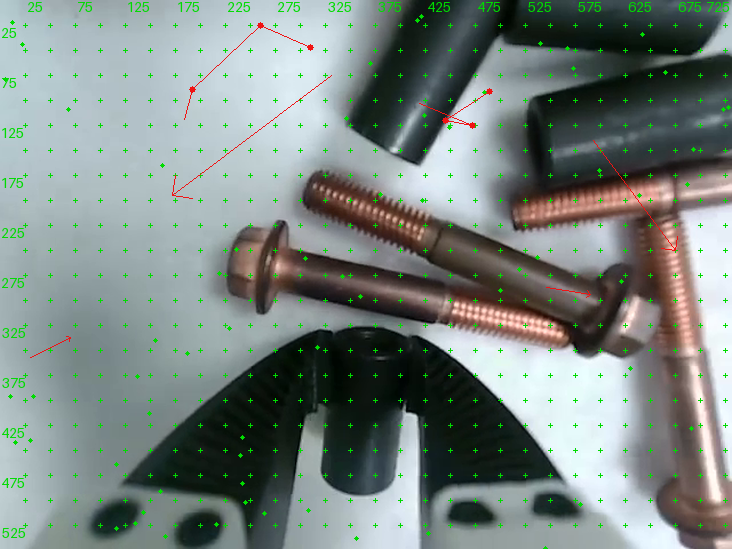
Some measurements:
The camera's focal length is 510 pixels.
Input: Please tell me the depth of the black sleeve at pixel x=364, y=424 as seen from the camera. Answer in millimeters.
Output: 114
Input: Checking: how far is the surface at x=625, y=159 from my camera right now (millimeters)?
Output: 87
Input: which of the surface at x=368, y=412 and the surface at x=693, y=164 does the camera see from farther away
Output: surface at x=368, y=412
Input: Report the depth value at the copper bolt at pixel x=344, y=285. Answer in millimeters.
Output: 104
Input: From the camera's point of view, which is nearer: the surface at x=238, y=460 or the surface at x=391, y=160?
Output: surface at x=238, y=460
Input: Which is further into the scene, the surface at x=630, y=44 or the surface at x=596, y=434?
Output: surface at x=596, y=434
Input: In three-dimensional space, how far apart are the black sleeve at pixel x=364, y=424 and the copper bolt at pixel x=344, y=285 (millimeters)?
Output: 33
